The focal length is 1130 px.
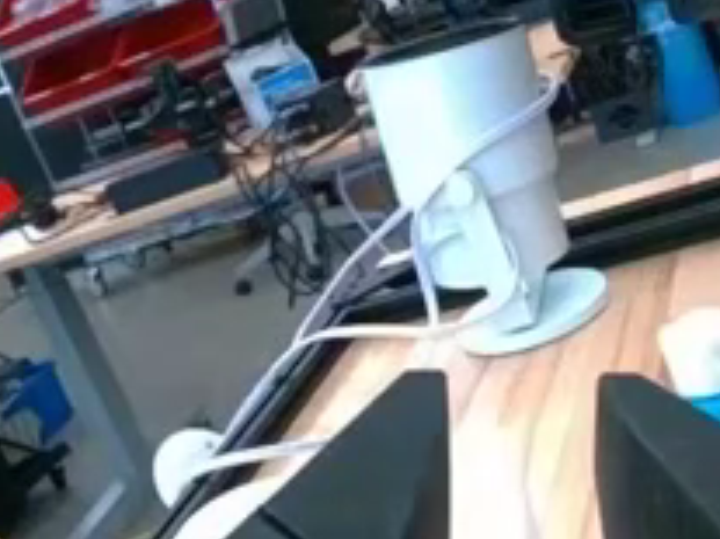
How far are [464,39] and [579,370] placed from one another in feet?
0.678

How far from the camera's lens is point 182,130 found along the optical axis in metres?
2.531

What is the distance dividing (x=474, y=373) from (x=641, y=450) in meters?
0.604

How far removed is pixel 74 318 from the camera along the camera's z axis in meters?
3.001

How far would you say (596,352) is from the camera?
2.109ft

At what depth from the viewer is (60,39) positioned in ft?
16.731

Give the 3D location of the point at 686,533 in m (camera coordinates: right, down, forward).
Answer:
(0.023, 0.018, 0.077)

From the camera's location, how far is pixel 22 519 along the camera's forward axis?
10.375 ft

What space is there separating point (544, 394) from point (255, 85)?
1.993m

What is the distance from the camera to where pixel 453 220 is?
67.2 centimetres

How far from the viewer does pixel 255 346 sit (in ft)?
12.304

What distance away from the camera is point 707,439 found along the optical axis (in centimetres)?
8.6

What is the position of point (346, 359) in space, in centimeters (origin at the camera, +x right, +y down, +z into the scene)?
(-0.8, 6.2, 78.8)

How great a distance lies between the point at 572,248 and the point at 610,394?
690 millimetres

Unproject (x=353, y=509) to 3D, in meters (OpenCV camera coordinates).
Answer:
(0.000, 0.016, 0.077)

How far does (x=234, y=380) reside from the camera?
11.560 feet
